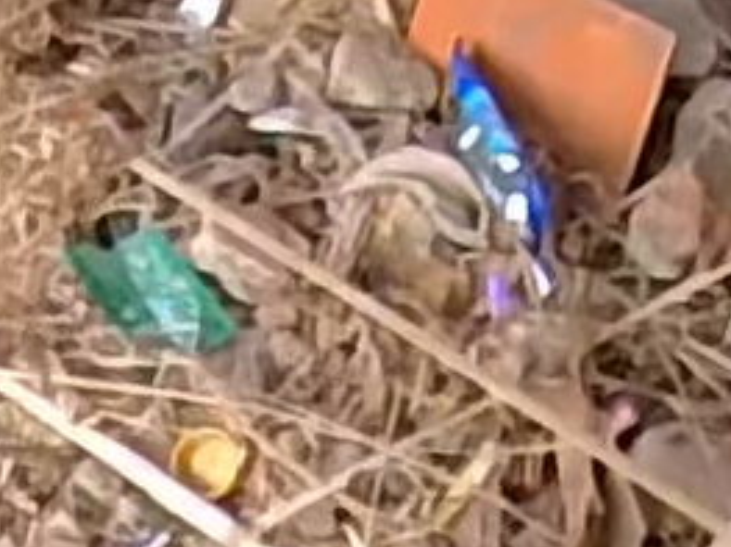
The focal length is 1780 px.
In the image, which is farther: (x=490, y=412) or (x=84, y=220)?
(x=84, y=220)

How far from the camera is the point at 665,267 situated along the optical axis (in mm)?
1013

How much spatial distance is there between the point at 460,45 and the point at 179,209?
0.206m

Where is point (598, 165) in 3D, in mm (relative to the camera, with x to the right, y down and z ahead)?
(142, -66, 1078)

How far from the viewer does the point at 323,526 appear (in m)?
0.969

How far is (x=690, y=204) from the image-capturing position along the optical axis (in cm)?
100.4

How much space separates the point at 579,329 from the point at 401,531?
0.152 m

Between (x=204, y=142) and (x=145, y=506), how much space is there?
0.247 m

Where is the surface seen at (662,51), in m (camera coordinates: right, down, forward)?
(0.178, -0.134, 1.058)

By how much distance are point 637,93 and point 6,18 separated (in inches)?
17.02

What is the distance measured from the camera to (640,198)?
104.3 centimetres

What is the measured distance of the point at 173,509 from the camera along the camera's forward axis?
98.7 centimetres

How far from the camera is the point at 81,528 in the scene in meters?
0.995

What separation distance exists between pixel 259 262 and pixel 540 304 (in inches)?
6.55

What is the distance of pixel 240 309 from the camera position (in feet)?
3.482

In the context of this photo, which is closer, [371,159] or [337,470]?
[337,470]

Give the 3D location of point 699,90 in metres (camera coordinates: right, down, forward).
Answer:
(0.208, -0.114, 1.096)

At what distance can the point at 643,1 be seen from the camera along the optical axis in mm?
1108

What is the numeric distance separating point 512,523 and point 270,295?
200 mm

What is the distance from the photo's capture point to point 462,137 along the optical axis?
1.106m
